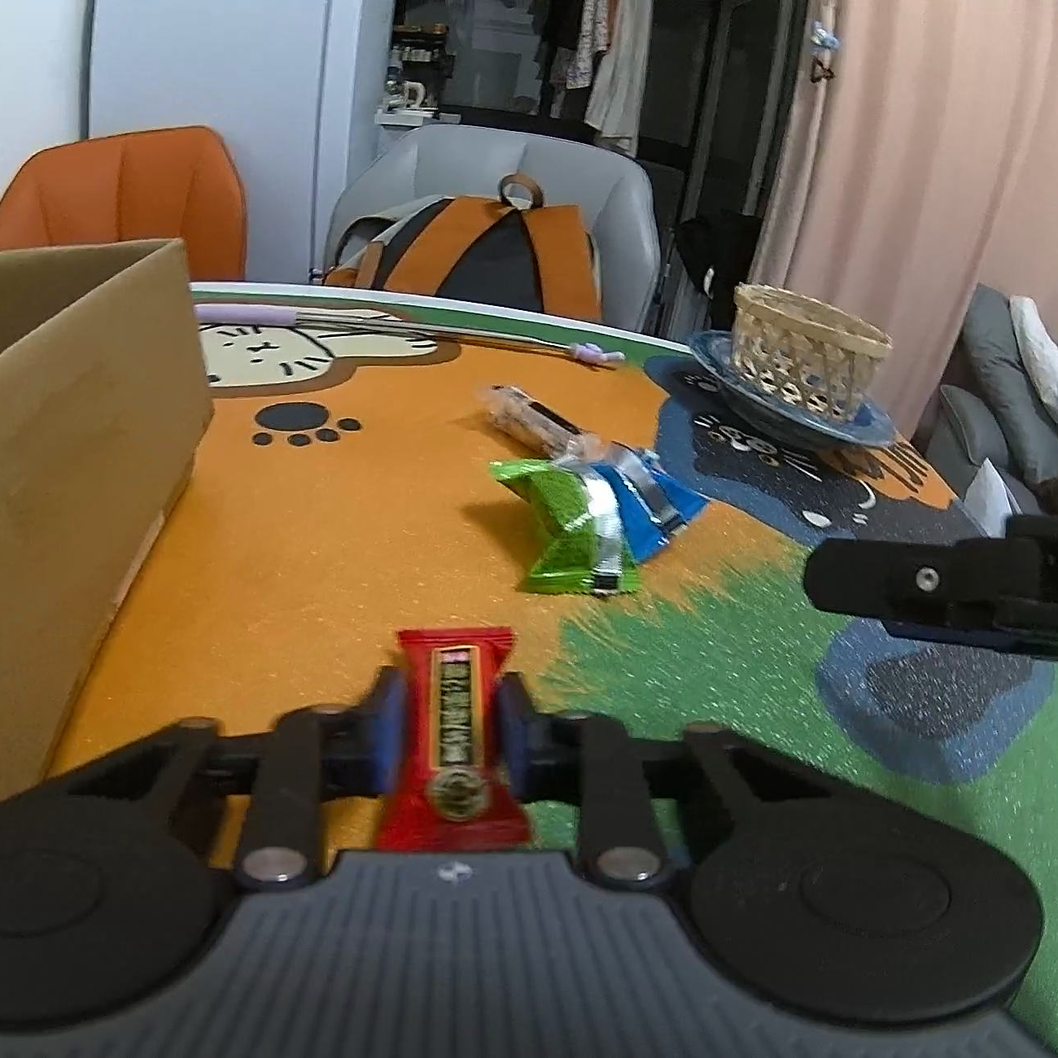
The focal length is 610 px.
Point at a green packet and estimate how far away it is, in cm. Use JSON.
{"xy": [587, 556], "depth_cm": 20.8}
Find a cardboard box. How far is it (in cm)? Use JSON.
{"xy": [8, 417], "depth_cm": 10.0}
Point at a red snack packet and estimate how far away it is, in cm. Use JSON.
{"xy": [451, 802], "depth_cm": 11.7}
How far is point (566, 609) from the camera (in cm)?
20.5
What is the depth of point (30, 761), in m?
0.109
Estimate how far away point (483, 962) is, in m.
0.045
